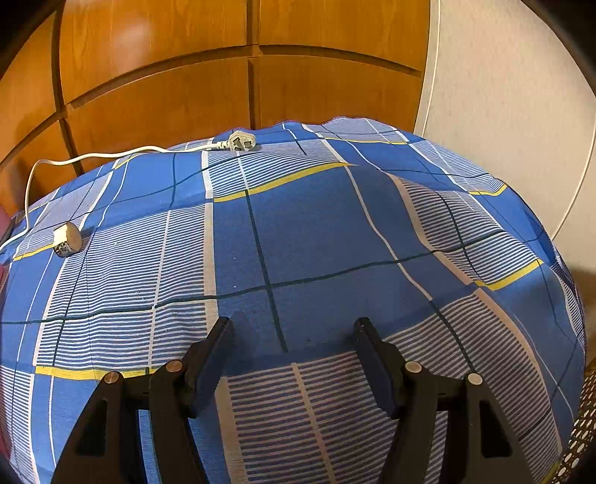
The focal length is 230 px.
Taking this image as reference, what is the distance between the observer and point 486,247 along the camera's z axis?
157mm

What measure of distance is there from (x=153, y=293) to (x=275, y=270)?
0.086 meters

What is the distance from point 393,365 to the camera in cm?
7.4

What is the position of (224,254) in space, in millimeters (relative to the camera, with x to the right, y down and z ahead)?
(-49, -5, 159)

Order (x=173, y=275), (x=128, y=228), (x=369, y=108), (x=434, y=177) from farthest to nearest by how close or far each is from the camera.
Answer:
(x=369, y=108) → (x=434, y=177) → (x=128, y=228) → (x=173, y=275)

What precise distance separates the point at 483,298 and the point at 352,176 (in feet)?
0.502

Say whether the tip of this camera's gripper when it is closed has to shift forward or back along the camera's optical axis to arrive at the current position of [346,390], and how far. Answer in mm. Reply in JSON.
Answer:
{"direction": "back", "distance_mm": 31}

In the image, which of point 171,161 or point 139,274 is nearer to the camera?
point 139,274

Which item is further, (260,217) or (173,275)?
(260,217)

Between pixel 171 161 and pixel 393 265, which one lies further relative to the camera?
pixel 171 161

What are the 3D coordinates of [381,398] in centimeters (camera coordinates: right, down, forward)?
(3.2, 5.1, 6.9)

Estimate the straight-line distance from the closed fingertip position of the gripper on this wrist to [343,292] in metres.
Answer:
0.036

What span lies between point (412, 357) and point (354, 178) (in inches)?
6.10

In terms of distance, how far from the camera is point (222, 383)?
0.099m

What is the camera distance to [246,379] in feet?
0.332

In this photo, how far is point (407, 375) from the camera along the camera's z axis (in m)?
0.067

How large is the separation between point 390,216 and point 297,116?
1.044 ft

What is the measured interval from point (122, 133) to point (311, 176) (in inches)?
14.88

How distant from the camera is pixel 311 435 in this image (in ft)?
0.269

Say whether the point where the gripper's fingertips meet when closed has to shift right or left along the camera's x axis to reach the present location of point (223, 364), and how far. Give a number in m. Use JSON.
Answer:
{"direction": "left", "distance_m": 0.033}

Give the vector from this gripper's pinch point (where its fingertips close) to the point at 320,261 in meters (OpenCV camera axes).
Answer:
(0.017, -0.035, 0.027)

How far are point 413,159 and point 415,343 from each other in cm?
30.6

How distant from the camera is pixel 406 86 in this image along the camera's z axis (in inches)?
14.42

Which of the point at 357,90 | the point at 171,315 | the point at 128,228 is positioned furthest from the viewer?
the point at 357,90

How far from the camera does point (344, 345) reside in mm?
116

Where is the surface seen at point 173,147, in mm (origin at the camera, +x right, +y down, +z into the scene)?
(-212, -200, 329)

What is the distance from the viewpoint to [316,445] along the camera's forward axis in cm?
7.9
